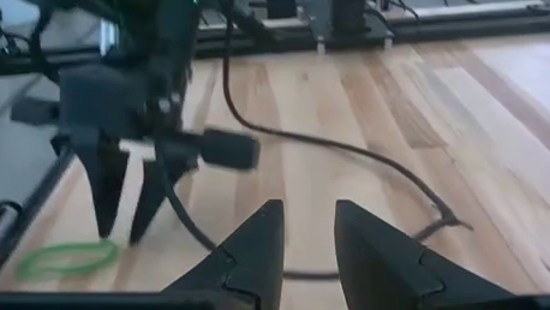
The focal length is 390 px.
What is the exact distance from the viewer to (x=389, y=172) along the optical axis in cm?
37.8

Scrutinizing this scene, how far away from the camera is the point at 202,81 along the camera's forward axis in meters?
0.573

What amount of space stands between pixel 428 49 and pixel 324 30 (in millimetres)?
165

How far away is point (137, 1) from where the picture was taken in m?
0.263

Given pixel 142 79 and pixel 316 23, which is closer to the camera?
pixel 142 79

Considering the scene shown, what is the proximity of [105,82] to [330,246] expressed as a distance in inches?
7.94

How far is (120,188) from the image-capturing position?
0.317 m

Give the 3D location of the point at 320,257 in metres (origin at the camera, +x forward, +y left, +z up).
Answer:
(0.302, -0.035, -0.079)

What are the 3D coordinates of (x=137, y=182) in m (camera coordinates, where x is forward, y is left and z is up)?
(0.387, 0.136, -0.027)

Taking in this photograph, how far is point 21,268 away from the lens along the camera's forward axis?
308 mm

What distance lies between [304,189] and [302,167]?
0.105 feet

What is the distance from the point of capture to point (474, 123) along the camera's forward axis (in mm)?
435

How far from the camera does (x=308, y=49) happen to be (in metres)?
0.638

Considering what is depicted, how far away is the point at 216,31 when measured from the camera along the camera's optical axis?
680 mm

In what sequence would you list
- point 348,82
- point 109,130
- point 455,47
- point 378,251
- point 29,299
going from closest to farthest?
point 29,299, point 378,251, point 109,130, point 348,82, point 455,47

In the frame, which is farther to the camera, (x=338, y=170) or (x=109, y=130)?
(x=338, y=170)

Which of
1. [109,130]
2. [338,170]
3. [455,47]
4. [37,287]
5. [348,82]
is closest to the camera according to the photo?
[109,130]

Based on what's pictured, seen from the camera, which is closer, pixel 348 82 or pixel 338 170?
pixel 338 170

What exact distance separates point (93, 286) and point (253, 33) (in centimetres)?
46.0

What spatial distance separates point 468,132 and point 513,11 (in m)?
0.408

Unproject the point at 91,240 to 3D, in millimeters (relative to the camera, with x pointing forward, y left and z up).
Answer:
(328, 154, -72)

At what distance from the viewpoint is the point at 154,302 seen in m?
0.036

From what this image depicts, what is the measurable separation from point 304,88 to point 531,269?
1.106 feet
